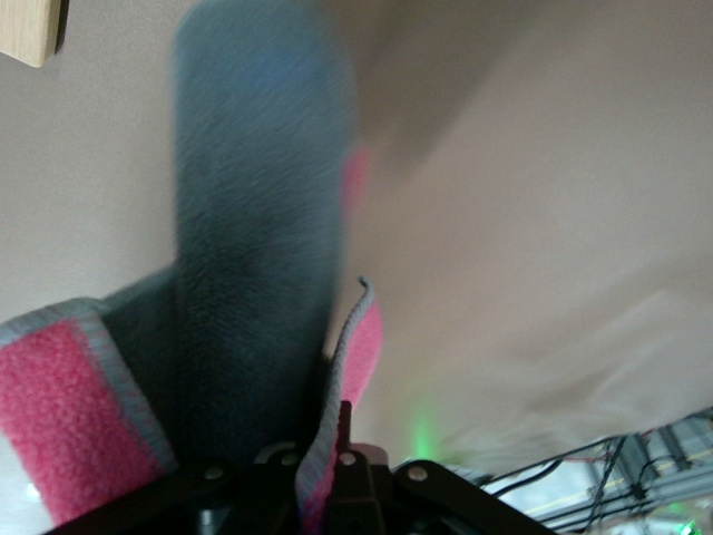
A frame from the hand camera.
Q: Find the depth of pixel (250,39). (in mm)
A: 170 mm
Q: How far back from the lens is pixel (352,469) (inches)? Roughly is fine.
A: 4 in
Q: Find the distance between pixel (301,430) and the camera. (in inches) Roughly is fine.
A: 6 in
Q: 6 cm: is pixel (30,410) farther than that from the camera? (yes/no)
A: yes
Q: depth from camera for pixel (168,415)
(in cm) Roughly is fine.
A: 14 cm
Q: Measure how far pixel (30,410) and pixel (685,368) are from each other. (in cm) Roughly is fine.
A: 64 cm
